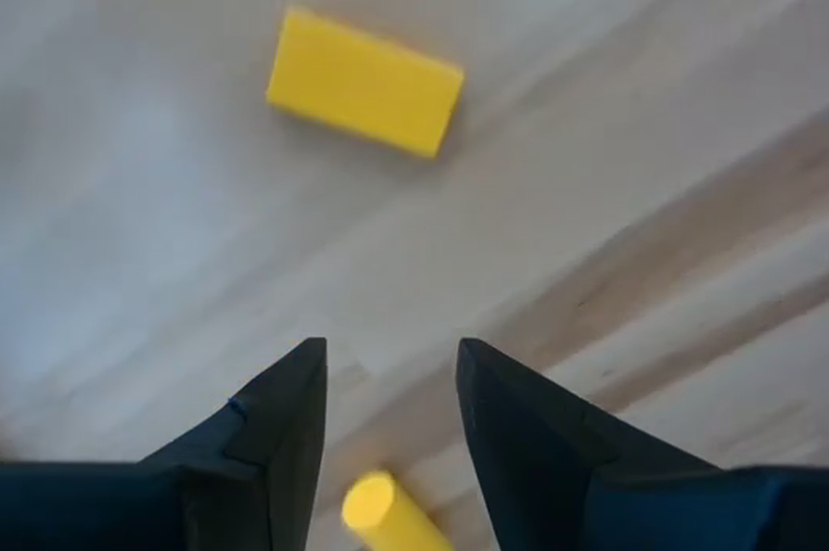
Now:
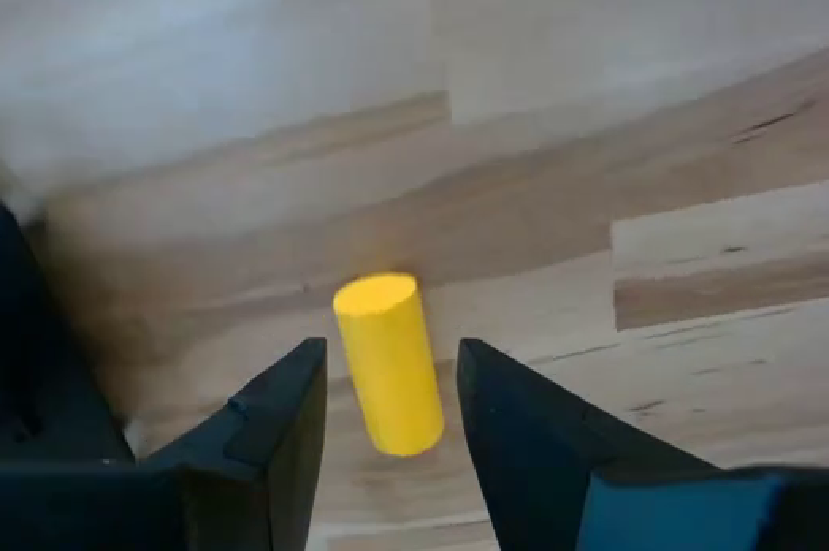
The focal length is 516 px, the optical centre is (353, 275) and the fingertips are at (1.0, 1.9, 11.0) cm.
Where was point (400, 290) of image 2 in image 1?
[383, 498]
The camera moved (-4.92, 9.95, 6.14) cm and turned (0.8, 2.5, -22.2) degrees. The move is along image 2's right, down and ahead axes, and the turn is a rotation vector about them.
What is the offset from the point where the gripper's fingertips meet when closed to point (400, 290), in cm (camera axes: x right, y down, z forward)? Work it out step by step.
In image 1: (383, 498)
Lens distortion: small
With the camera's turn undone = (383, 498) rotated by (-0.8, -2.5, 22.2) degrees = (273, 497)
Disparity in y = 497 - 290 = 207 px
Pixels from centre = 497 - 275 = 222 px
Depth = (focal length * move down - pixels from centre * move ahead) / disparity = (516 * 9.95 - 222 * 6.14) / 207 = (5134.2 - 1363.08) / 207 = 3771.12 / 207 = 18.2 cm
Right of the camera = (x - centre x) * depth / focal length = (400 - 353) * 18.2 / 516 = 1.7 cm
Down from the camera = (y - centre y) * depth / focal length = (290 - 275) * 18.2 / 516 = 0.5 cm
From the fingertips = (right, down, depth) - fingertips = (1.7, 0.5, 18.2) - (1.0, 1.9, 11.0) = (0.7, -1.4, 7.2) cm
Would closing now pinch that exact spot? no
